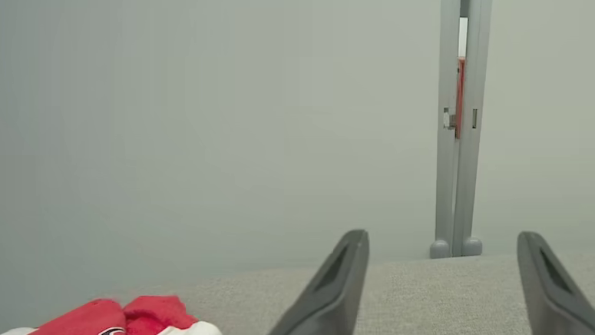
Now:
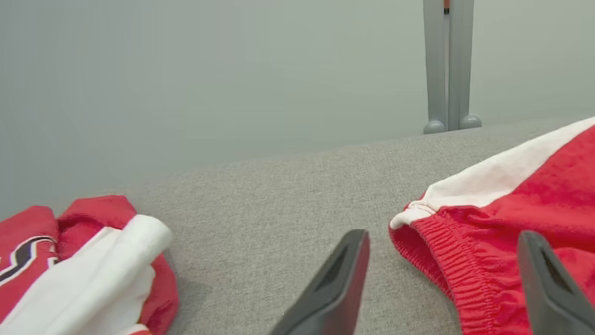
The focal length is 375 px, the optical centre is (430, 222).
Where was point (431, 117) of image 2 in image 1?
[437, 236]
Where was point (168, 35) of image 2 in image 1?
[227, 159]
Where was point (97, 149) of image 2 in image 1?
[145, 242]
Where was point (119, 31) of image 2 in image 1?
[189, 153]
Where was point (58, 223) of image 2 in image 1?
[125, 316]
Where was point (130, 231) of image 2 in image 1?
[192, 333]
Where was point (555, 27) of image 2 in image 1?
[546, 170]
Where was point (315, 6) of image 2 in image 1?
[349, 146]
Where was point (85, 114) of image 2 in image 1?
[144, 213]
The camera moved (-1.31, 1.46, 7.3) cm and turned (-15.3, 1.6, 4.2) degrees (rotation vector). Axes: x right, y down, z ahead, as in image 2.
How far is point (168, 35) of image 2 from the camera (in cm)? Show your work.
Match in image 1: (227, 159)
Lens distortion: too large to triangulate
Depth by eye ≈ 50.4 cm
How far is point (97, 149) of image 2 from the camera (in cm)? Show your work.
Match in image 1: (145, 242)
Lens distortion: too large to triangulate
Depth by eye ≈ 57.1 cm
